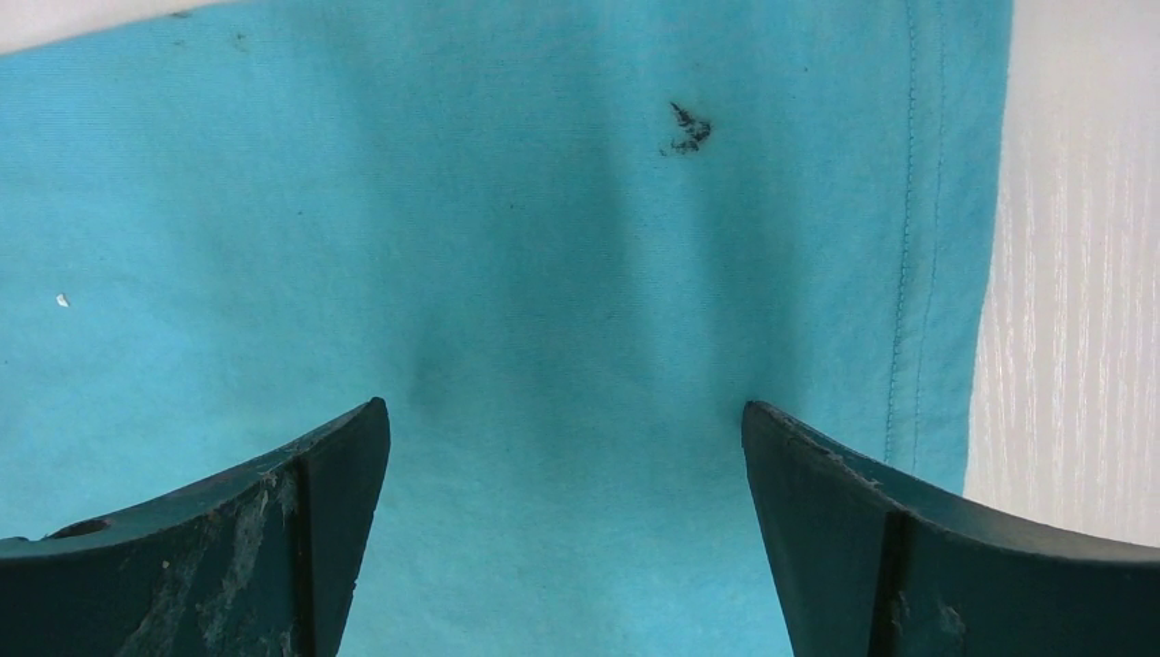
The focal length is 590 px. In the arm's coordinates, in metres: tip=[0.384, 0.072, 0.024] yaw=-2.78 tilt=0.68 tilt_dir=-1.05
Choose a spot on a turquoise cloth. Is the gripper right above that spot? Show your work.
Turquoise cloth: pixel (573, 222)
Where the gripper would land: (569, 403)
Gap right in the picture ≈ 0.002 m
Gap up in the picture ≈ 0.047 m
Picture right, in the arm's axes = (cos(yaw), sin(yaw)) = (cos(-2.78), sin(-2.78)) = (-0.935, -0.354)
Picture up, in the arm's axes = (-sin(yaw), cos(yaw)) = (0.354, -0.935)
Move = gap right · picture right + gap up · picture up = 0.002 · (-0.935, -0.354) + 0.047 · (0.354, -0.935) = (0.015, -0.045) m
New position = tip + move = (0.384, 0.072) + (0.015, -0.045) = (0.399, 0.027) m
Distance to move = √(0.015² + (-0.045)²) = 0.047 m
Lined up (within 0.02 m)? 0.047 ≥ 0.02, so no
